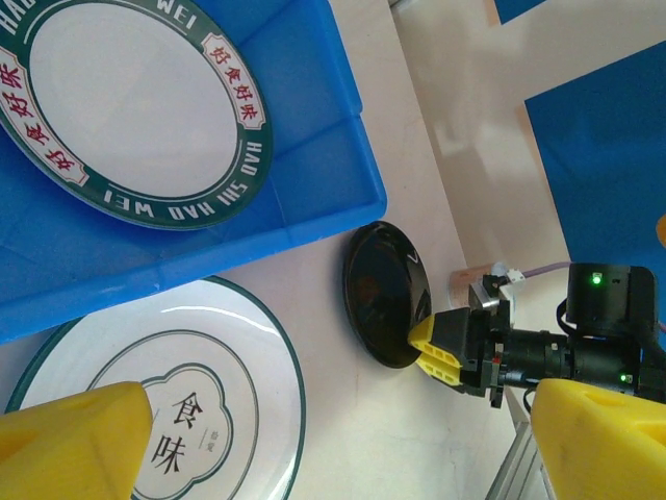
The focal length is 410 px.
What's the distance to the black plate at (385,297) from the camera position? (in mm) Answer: 430
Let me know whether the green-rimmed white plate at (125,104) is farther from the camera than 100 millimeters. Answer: yes
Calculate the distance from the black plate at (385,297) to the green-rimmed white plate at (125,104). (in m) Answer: 0.291
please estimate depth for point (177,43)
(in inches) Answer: 11.4
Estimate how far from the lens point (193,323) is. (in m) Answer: 0.263
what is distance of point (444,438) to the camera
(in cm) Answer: 46.9
